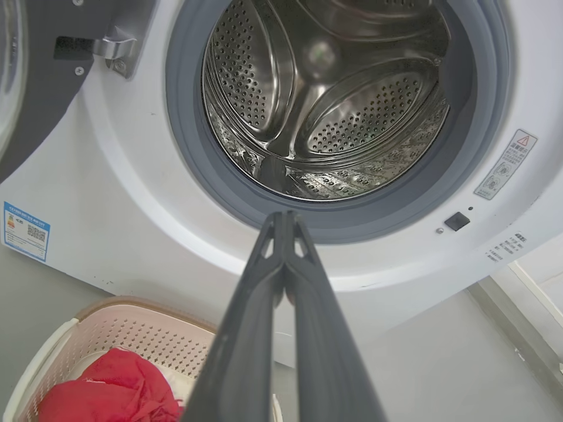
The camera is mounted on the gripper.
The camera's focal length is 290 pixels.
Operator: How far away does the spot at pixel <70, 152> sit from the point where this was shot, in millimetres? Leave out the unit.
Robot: 333
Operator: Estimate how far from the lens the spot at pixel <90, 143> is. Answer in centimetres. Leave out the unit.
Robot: 32.3
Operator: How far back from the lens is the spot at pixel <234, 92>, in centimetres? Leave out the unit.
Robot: 68.2
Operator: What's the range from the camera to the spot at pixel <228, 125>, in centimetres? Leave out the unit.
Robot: 70.7
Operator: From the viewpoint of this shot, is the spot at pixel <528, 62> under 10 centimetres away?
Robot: No
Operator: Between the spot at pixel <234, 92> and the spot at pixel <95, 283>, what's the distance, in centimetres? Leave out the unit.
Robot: 49.3
